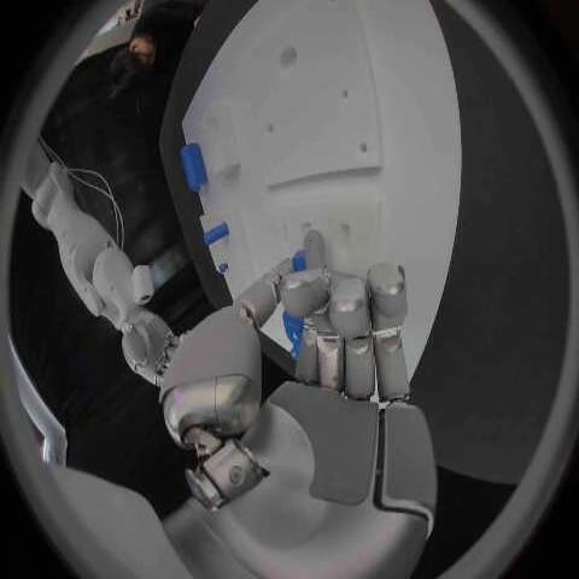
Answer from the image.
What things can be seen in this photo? A grey robot hand, another white and grey robot arm, a white board with holes, several blue pieces, and part of a person in the background.
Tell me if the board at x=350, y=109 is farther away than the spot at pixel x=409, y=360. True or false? False.
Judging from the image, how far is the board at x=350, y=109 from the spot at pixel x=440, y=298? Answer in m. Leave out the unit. 0.117
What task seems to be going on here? Handling small blue pieces at a white board
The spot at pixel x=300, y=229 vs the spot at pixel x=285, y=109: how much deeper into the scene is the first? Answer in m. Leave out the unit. 0.048
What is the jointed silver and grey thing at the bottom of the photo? A robot hand
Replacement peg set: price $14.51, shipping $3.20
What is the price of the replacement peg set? $14.51
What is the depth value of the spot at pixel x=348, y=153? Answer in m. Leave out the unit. 0.088
